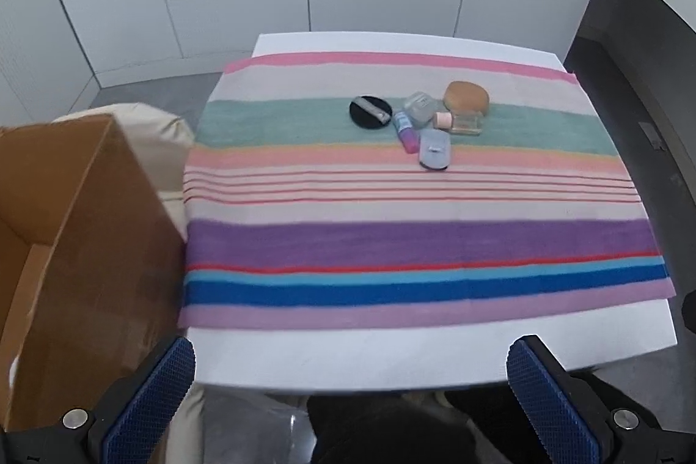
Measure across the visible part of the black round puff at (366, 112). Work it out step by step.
Physical span ~ 5.5 cm
Opposite edges: (349, 112), (393, 112)
Span in pixels = 393 - 349 = 44 px
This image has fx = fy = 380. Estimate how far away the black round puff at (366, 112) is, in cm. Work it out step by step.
Depth = focal length * physical span / span in pixels = 380 * 5.5 / 44 = 47.5 cm
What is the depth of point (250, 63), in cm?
51.9
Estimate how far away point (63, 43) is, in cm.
93.0
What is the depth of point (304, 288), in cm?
34.6
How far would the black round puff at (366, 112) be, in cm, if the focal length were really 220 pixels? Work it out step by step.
Depth = focal length * physical span / span in pixels = 220 * 5.5 / 44 = 27.5 cm
